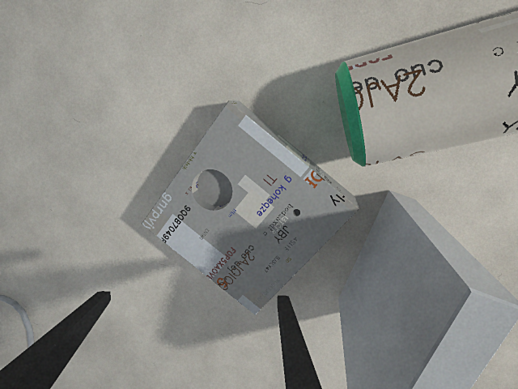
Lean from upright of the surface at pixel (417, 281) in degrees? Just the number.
0

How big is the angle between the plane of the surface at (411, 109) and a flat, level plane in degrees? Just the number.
6

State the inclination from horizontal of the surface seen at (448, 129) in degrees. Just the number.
33

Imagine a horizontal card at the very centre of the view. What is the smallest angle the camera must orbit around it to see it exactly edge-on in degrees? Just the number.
72

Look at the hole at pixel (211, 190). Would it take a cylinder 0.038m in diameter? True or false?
false

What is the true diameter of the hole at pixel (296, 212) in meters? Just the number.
0.004

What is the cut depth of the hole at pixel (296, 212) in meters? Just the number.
0.005

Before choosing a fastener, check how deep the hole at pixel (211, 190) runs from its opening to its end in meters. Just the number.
0.009

